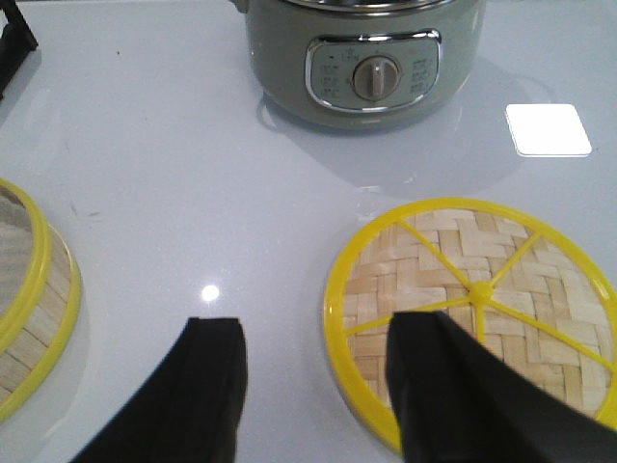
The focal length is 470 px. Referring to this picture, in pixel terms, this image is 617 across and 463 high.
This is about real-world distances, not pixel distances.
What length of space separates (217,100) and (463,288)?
0.35m

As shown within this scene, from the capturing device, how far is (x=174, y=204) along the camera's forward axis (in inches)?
17.95

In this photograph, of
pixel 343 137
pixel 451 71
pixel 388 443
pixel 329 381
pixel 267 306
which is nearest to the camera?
pixel 388 443

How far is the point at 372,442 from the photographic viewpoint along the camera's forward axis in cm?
32.1

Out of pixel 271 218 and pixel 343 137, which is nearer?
pixel 271 218

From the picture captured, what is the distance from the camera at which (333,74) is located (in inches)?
16.61

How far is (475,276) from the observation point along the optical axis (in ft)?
1.15

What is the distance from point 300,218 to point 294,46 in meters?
0.15

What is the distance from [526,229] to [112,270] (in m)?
0.35

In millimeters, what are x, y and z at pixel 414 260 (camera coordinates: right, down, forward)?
(84, 31, 366)

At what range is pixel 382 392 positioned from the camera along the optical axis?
0.32m

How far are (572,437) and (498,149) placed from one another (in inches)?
17.94

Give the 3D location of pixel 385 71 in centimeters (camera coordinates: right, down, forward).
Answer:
(6.9, -12.8, 41.2)

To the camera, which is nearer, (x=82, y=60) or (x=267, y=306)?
(x=267, y=306)

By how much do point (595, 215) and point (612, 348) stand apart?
0.472 ft

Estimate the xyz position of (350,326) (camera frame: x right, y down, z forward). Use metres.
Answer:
(0.033, 0.078, 0.347)

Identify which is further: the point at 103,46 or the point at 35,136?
the point at 103,46

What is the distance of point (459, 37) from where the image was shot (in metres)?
0.43

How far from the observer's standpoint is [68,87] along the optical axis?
574mm

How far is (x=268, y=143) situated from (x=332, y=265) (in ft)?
0.55

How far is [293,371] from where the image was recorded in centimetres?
35.2

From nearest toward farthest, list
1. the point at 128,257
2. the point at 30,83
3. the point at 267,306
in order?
the point at 267,306
the point at 128,257
the point at 30,83

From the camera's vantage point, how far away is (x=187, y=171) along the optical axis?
18.98 inches
